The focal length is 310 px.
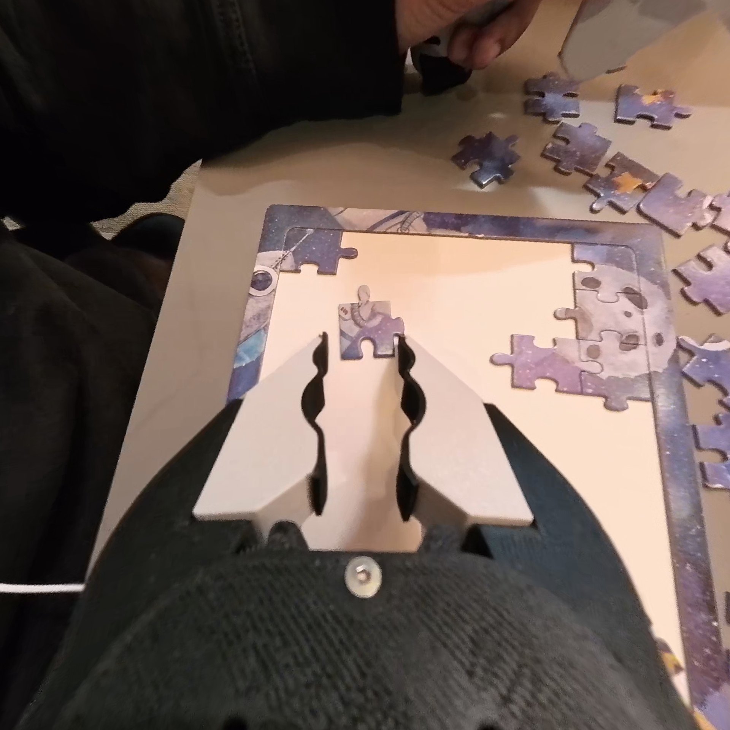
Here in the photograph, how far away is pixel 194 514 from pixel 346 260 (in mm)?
142

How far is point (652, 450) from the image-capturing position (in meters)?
0.138

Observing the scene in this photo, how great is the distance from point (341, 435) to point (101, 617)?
0.103 metres

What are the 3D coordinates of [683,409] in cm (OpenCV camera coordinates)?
(14.7, 2.0, 14.1)

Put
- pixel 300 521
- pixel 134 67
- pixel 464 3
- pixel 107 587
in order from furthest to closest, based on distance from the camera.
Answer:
pixel 134 67
pixel 464 3
pixel 300 521
pixel 107 587

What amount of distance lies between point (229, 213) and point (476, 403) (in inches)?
7.02

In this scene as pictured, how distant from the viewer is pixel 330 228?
0.577 feet

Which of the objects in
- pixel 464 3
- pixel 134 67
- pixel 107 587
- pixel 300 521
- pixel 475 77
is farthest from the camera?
pixel 475 77

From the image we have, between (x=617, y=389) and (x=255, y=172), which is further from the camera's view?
(x=255, y=172)

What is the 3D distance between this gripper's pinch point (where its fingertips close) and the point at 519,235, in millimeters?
104

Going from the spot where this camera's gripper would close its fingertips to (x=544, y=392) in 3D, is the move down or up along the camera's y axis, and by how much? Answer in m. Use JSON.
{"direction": "down", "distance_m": 0.028}

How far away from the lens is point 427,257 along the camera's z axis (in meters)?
0.168

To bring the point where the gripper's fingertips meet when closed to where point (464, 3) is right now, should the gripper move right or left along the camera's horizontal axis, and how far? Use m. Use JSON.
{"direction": "right", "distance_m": 0.043}

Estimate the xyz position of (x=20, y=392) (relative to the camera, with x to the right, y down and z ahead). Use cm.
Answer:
(-15.4, 1.2, 13.7)

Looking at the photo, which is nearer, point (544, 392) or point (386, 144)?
point (544, 392)

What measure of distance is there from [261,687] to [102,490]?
0.164 m

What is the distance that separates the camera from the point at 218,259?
17.6 cm

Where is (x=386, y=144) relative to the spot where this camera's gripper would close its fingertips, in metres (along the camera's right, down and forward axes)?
(0.013, -0.122, 0.036)

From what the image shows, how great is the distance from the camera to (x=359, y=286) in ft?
0.546

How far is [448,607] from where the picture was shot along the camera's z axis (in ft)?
0.153

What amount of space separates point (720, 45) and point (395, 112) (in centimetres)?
20.9

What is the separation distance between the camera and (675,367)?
14.6 centimetres

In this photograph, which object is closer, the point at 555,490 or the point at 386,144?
the point at 555,490

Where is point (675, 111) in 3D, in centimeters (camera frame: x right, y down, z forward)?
(18.4, -15.0, 18.2)

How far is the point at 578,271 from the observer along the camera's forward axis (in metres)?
0.161

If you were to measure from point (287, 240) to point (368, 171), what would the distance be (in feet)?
0.216

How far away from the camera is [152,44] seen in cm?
15.4
